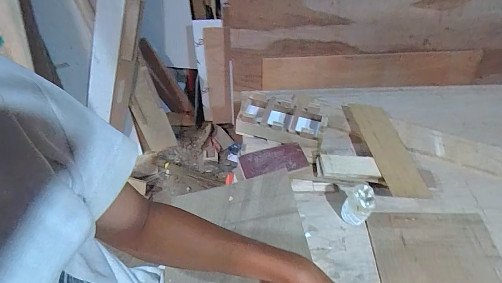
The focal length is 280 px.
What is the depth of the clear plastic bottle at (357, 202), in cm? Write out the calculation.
Opposite edges: (357, 184), (357, 225)
Real span ~ 10.6 cm
Span in pixels = 225 - 184 = 41 px
Distance from the camera = focal length * real span / span in pixels = 280 * 10.6 / 41 = 72.4 cm
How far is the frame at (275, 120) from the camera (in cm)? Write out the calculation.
Opposite edges: (239, 108), (326, 125)
Real span ~ 28.9 cm
Span in pixels = sqrt((326 - 239)**2 + (125 - 108)**2) = 89 px
Distance from the camera = focal length * real span / span in pixels = 280 * 28.9 / 89 = 90.9 cm
